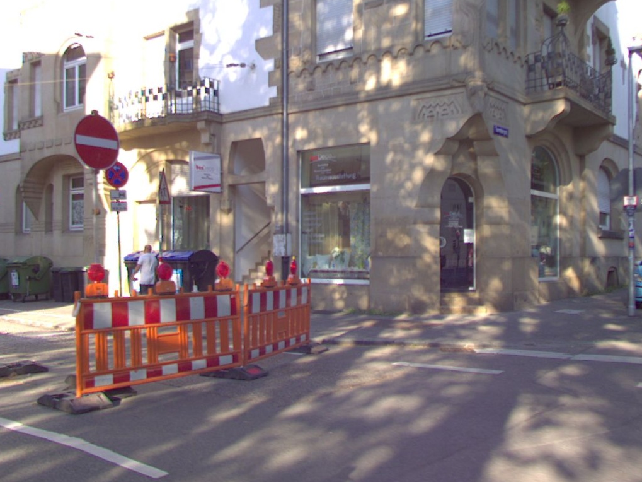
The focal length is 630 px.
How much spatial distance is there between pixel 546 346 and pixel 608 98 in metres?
9.21

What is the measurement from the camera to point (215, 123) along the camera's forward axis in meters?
16.5

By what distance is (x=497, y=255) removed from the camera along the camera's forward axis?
1380 cm

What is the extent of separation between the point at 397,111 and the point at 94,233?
10881 mm

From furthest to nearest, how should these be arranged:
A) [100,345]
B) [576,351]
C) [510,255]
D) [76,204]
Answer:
[76,204] > [510,255] > [100,345] > [576,351]

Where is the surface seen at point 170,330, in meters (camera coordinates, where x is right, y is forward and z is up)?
(-1.67, 6.96, -0.97)

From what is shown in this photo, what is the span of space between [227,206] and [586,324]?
9.05 meters

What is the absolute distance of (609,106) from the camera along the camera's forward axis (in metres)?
16.8

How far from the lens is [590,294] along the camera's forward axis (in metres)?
17.3

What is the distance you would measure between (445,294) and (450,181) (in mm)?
2401

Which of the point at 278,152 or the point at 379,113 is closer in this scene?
the point at 379,113

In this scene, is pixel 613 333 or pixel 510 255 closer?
pixel 613 333

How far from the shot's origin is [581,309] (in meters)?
15.0

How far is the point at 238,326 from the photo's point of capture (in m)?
7.58

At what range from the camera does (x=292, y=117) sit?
15465 millimetres

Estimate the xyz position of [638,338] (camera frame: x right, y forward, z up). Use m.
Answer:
(5.47, 10.92, -1.63)

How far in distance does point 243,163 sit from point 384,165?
4.78m

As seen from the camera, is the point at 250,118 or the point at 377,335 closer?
the point at 377,335

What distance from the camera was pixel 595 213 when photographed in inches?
706

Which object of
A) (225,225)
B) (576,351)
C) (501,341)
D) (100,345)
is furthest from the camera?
(225,225)

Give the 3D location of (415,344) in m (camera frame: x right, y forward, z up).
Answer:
(1.58, 10.53, -1.67)

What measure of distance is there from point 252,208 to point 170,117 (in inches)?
138

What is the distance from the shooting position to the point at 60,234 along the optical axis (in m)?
20.8
